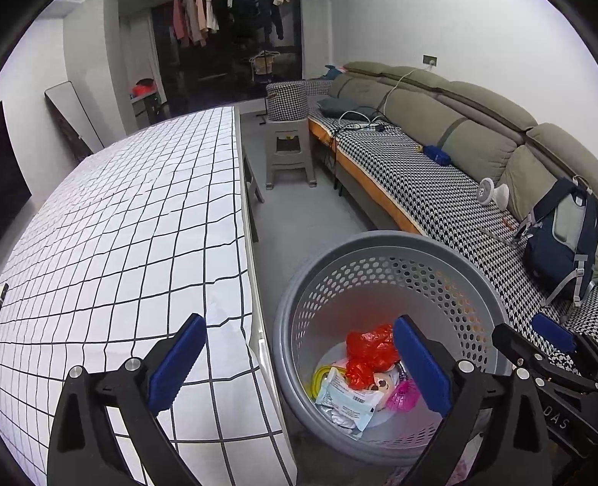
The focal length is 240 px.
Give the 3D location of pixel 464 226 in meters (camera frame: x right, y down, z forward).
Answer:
(0.570, -0.062, 0.661)

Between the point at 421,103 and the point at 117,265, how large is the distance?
171.2cm

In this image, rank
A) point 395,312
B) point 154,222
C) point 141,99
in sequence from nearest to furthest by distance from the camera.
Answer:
point 154,222 < point 395,312 < point 141,99

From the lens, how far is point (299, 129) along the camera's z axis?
4.665 ft

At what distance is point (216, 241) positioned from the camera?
0.246 m

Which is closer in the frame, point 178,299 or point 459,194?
point 178,299

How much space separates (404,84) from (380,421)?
2030 millimetres

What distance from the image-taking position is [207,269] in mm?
218

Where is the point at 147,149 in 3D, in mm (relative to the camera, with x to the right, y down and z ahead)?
(-447, -281, 547)

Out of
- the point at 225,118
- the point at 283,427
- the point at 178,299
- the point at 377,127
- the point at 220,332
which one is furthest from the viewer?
the point at 377,127

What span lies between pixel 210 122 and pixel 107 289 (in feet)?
2.089

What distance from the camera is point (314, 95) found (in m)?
2.418

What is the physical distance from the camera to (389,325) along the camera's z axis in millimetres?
354

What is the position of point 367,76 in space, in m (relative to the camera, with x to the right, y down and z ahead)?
(0.692, -1.708, 1.862)

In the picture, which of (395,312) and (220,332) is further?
(395,312)

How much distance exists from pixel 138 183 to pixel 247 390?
1.439 ft

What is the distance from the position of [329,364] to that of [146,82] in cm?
375.0

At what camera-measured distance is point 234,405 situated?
127 millimetres

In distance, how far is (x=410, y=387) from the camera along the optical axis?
0.320 m

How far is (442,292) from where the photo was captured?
0.280 m

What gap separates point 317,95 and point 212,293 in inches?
113.98

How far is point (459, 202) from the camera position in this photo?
0.764 m

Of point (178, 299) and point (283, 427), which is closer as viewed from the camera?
point (283, 427)
